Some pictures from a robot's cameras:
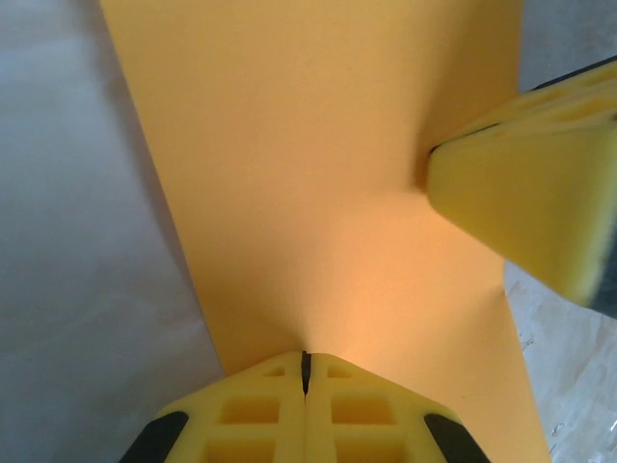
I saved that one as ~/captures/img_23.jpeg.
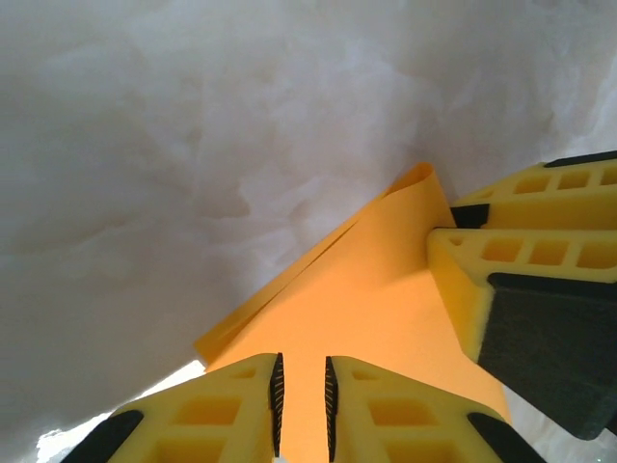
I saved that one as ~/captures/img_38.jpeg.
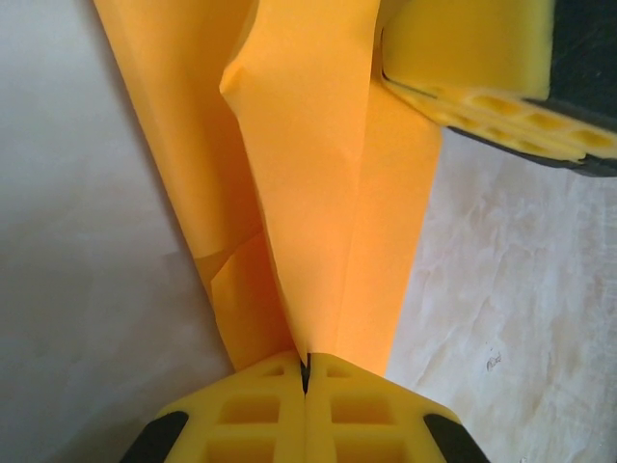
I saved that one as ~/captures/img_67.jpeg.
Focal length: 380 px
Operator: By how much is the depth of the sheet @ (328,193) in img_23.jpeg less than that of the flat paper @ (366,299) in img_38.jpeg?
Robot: 1.7 in
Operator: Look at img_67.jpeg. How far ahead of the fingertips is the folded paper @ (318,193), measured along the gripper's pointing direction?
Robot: 0.4 in
